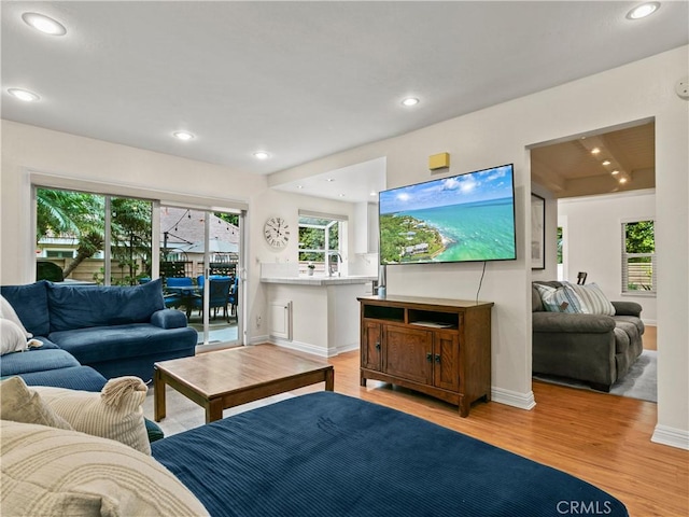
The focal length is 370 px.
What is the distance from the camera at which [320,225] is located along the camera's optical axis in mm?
6598

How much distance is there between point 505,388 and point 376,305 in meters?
1.23

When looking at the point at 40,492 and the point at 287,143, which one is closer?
the point at 40,492

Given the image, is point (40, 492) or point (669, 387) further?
point (669, 387)

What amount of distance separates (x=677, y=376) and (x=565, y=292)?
64.9 inches

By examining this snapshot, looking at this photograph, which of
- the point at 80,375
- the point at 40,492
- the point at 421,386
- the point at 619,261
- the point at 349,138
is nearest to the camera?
the point at 40,492

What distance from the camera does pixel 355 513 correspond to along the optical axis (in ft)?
2.86

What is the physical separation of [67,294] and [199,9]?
2.91 m

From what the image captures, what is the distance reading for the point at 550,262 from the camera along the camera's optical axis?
4.97 m

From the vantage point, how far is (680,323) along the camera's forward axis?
7.29 feet

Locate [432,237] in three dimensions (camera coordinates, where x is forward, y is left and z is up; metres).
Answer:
(3.30, -0.78, 0.19)

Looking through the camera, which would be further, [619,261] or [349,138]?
[619,261]

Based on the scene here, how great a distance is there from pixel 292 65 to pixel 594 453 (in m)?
2.97

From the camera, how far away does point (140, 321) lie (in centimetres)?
381

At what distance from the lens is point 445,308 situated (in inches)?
110

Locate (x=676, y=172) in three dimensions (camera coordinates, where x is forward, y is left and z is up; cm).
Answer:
(224, -199, 51)

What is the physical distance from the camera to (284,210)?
561 centimetres

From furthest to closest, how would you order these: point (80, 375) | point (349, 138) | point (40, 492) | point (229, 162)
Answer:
point (229, 162) > point (349, 138) > point (80, 375) > point (40, 492)

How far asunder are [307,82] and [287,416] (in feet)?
7.30

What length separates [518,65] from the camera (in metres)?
2.41

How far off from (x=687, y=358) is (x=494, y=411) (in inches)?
47.6

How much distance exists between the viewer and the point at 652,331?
6039 millimetres

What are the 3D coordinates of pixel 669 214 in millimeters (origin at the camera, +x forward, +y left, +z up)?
(2262, -1970, 265)
